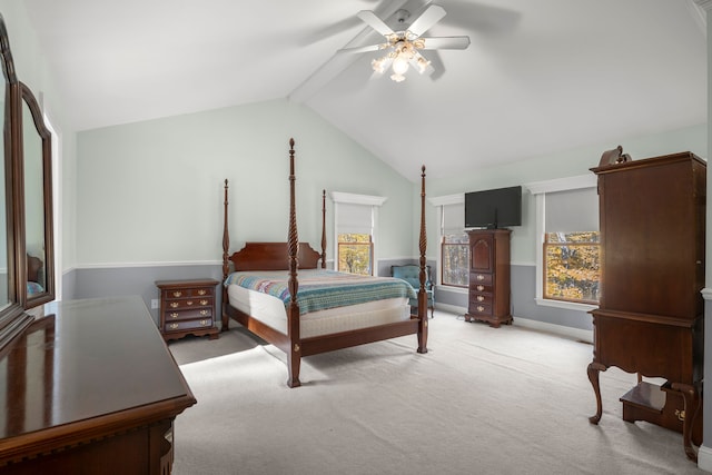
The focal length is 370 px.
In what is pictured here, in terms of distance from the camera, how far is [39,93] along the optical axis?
2.39m

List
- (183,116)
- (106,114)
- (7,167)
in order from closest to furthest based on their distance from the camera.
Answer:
(7,167), (106,114), (183,116)

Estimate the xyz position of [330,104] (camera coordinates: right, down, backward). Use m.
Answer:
(-0.38, -2.05, -5.74)

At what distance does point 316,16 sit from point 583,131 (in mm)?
3360

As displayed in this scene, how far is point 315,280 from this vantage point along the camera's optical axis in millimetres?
4223

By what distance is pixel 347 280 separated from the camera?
409 centimetres

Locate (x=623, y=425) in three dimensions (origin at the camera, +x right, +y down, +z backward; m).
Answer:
(1.83, 1.28, -2.55)

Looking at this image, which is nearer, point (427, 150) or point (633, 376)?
point (633, 376)

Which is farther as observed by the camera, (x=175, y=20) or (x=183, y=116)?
(x=183, y=116)

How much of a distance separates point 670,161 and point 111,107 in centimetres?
479

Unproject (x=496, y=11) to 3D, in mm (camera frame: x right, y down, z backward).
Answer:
(1223, -1962, -3244)

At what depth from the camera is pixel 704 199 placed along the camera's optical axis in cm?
233

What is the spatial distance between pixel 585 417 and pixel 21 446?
3121mm

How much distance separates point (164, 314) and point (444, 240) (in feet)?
14.9

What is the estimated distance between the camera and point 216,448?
2271 mm

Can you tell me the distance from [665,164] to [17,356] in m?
3.22

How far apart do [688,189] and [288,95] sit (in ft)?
16.0

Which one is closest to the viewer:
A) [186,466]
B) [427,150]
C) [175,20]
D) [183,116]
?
[186,466]

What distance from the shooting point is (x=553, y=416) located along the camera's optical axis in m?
2.67

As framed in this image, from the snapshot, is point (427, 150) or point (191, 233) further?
point (427, 150)

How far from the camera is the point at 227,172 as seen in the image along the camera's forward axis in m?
5.27

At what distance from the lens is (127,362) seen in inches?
42.3

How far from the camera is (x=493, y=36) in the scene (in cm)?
354
